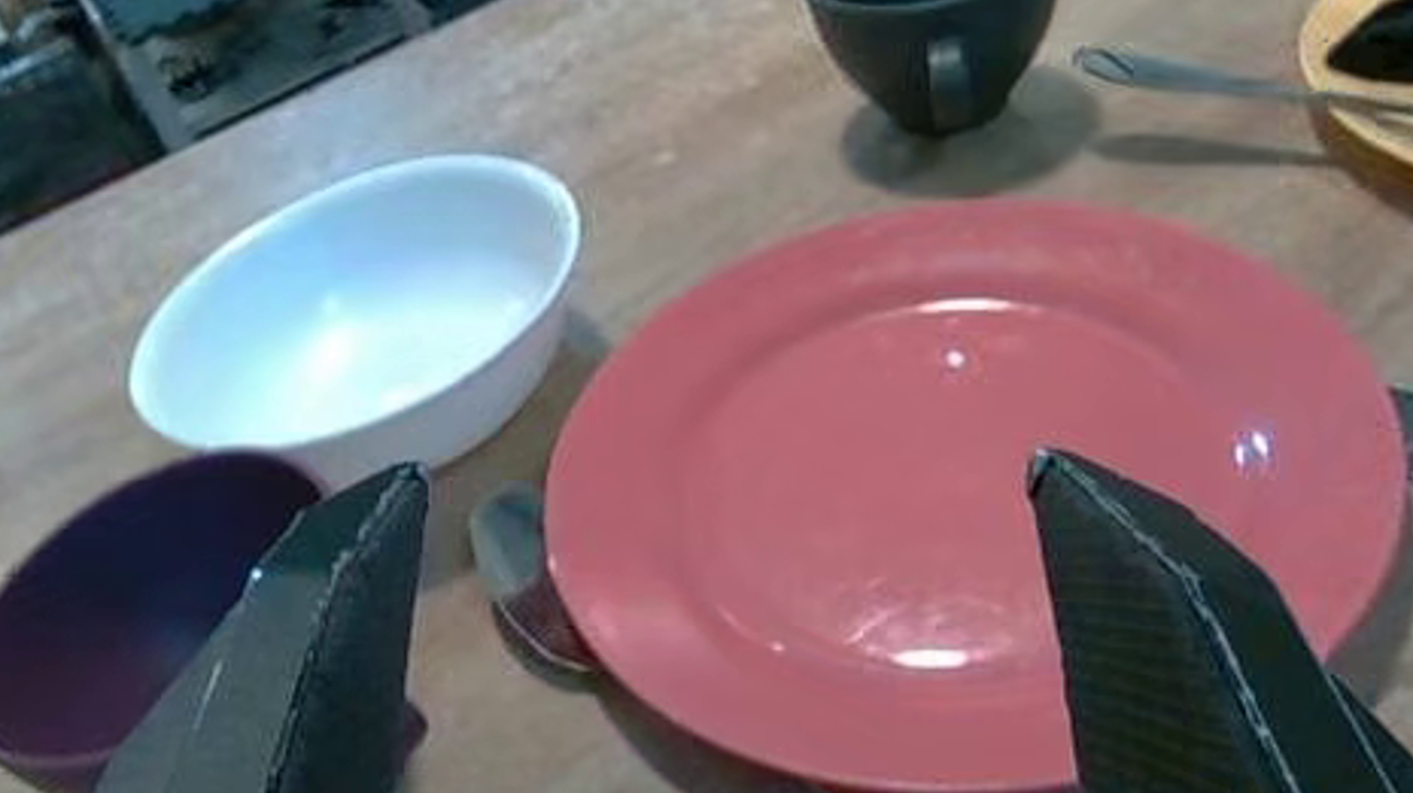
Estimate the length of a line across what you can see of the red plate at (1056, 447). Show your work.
Real size ≈ 21.2 cm
Opposite edges: (611, 670), (1326, 312)
Apparent size = √((1326 − 611)² + (670 − 312)²) = 800 px
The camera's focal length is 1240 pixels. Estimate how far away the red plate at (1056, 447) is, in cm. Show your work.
Distance from the camera = focal length × real size / apparent size = 1240 × 21.2 / 800 = 32.9 cm
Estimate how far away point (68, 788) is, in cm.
26.9
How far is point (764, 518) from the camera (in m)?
0.34
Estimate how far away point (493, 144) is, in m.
0.59
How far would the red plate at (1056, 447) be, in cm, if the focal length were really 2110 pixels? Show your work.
Distance from the camera = focal length × real size / apparent size = 2110 × 21.2 / 800 = 55.9 cm
